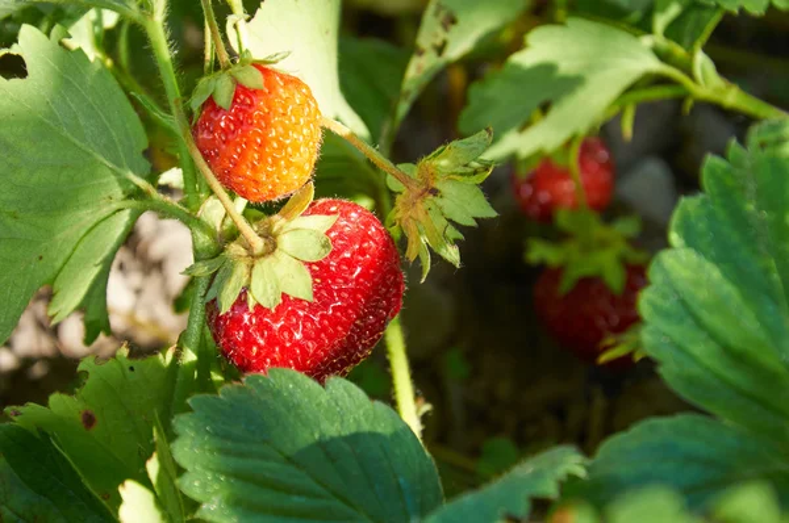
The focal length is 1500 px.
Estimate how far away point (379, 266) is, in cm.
22.5
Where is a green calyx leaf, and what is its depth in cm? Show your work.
Location: (442, 199)
Endpoints: (410, 260), (485, 129)
Size in pixels = sqrt((485 - 410)**2 + (260 - 129)**2) = 151 px
Real size ~ 2.2 cm
Depth = focal length * real size / size in pixels = 1500 * 2.2 / 151 = 21.9 cm
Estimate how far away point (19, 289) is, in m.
0.233
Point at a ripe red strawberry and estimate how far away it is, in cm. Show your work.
Location: (332, 308)
Endpoints: (242, 371), (392, 245)
Size in pixels = sqrt((392 - 242)**2 + (371 - 245)**2) = 196 px
Real size ~ 2.9 cm
Depth = focal length * real size / size in pixels = 1500 * 2.9 / 196 = 22.2 cm
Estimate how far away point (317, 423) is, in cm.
20.3
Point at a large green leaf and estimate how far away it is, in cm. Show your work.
Location: (558, 82)
Endpoints: (466, 132), (639, 40)
Size in pixels = sqrt((639 - 466)**2 + (132 - 40)**2) = 196 px
Real size ~ 3.9 cm
Depth = focal length * real size / size in pixels = 1500 * 3.9 / 196 = 29.8 cm
